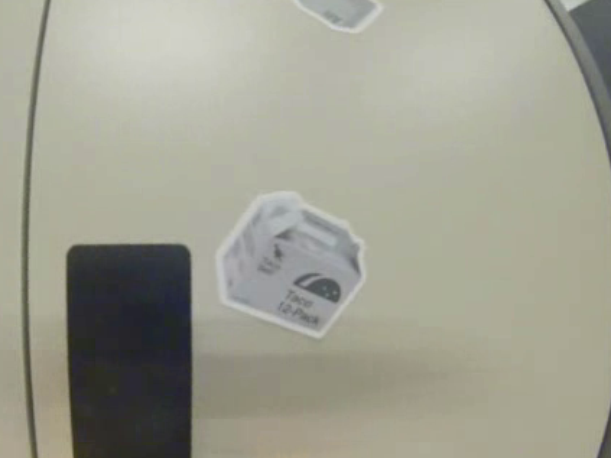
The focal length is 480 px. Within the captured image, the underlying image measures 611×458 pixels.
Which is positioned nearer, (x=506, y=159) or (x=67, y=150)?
(x=67, y=150)

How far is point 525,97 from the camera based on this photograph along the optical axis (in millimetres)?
185

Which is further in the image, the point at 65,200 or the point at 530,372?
the point at 530,372

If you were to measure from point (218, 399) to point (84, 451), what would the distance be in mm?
50

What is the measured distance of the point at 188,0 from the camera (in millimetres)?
150

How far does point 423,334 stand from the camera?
6.02 inches

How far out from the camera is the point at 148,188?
13.5 centimetres

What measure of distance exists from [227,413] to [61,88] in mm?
133

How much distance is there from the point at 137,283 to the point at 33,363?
0.059m

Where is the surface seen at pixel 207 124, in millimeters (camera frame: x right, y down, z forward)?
(-30, -38, 144)

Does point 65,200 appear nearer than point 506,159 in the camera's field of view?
Yes

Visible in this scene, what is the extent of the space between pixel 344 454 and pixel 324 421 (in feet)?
0.055

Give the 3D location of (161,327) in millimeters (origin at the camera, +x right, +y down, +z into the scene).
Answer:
(-31, 24, 96)

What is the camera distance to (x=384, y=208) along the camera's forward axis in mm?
155

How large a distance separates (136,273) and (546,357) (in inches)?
6.49

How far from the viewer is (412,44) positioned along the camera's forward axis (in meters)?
0.172

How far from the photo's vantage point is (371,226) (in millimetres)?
153

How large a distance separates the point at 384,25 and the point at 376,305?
12.2 cm

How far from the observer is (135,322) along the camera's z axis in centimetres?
9.4

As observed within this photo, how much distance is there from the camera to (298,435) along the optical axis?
5.34 inches

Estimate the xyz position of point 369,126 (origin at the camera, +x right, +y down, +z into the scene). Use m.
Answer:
(0.024, -0.041, 0.159)
